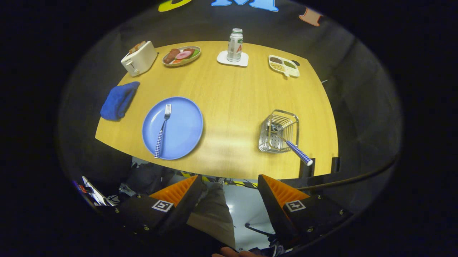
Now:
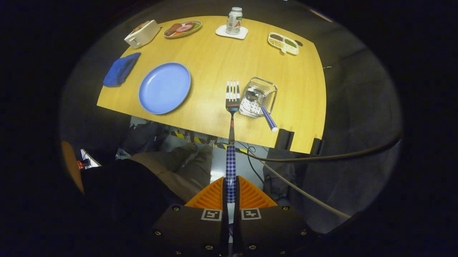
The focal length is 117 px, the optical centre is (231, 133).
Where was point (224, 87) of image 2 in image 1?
[239, 123]
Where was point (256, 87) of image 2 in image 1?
[273, 120]
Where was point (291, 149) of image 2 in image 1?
[314, 174]
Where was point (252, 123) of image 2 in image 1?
[273, 159]
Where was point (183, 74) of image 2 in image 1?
[192, 111]
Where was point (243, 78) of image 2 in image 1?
[256, 111]
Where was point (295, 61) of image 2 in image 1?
[298, 84]
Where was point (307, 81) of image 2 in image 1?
[314, 104]
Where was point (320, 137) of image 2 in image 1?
[336, 156]
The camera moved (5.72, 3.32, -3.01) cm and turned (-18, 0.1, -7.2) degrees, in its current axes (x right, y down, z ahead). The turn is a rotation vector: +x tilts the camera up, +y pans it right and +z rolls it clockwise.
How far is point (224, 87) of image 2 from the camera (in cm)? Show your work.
Same point in image 1: (239, 123)
Lens distortion: too large to triangulate
Depth ≈ 35.5 cm
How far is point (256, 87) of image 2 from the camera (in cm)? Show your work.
Same point in image 1: (273, 120)
Lens distortion: too large to triangulate
Depth ≈ 32.0 cm
